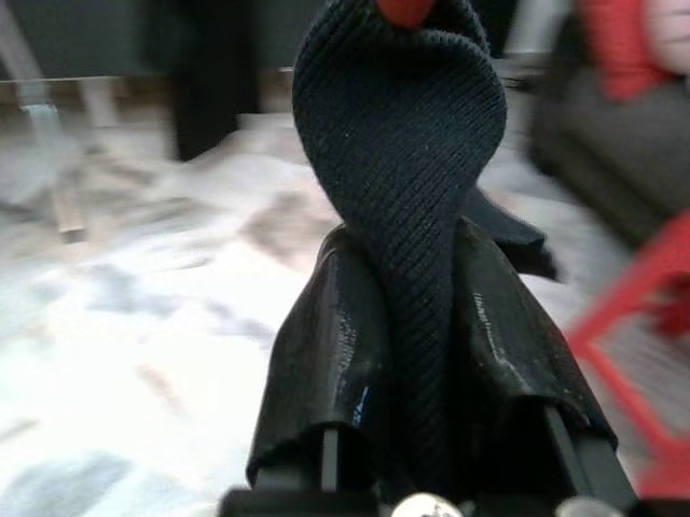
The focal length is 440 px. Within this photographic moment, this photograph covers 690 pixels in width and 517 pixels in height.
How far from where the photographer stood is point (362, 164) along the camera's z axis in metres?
0.068

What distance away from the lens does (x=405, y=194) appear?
65 mm

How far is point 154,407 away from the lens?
2.624 ft

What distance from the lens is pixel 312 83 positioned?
2.65 inches

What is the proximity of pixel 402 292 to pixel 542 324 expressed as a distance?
1.9 centimetres

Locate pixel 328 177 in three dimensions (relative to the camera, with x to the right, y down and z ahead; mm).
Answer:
(-3, -12, 70)

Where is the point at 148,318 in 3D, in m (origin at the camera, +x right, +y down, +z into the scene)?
(-0.418, 0.139, 0.921)

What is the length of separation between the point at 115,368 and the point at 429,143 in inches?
36.70

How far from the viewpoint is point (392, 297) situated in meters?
0.062

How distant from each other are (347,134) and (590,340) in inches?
36.10

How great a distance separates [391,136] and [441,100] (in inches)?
0.41

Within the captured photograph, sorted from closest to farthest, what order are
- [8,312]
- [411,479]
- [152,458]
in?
[411,479], [152,458], [8,312]

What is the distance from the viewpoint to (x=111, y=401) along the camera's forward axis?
80.3 cm

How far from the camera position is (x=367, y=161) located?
6.8 cm

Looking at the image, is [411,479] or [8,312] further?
[8,312]

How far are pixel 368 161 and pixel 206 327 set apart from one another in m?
0.913

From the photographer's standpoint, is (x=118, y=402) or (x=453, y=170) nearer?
(x=453, y=170)

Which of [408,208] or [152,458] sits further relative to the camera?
[152,458]

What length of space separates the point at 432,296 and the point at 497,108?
0.037 metres

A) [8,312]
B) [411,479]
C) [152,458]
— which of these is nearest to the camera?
[411,479]

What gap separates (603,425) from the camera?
0.067m

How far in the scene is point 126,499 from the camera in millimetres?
698

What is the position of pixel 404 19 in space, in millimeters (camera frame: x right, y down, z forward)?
(9, -34, 63)
